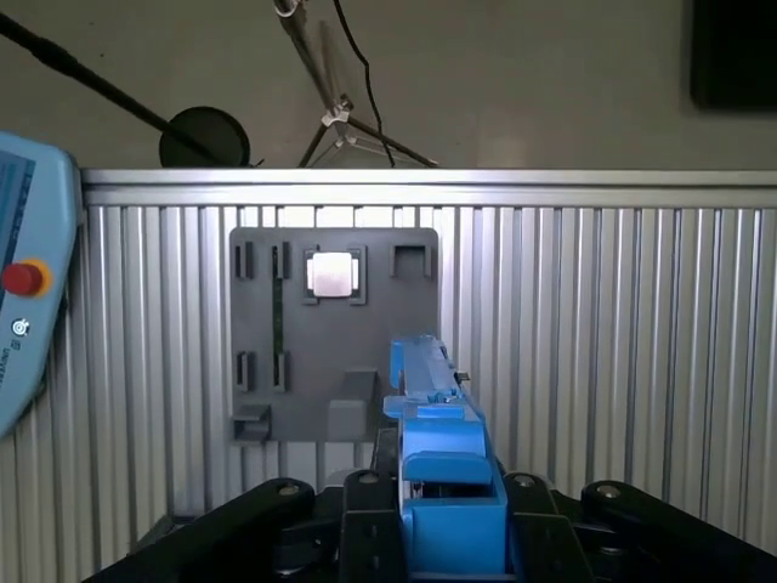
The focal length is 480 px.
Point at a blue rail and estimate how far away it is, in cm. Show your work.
Location: (427, 407)
Endpoints: (399, 465), (492, 451)
Span in pixels = √((492 − 399)² + (465 − 451)²) = 94 px
Physical span ≈ 2.1 cm
Depth = focal length × physical span / span in pixels = 480 × 2.1 / 94 = 10.7 cm
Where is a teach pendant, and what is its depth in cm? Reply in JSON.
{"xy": [24, 284], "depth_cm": 42.7}
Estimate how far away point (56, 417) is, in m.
0.495
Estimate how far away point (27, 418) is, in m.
0.492
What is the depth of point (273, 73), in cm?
126.6
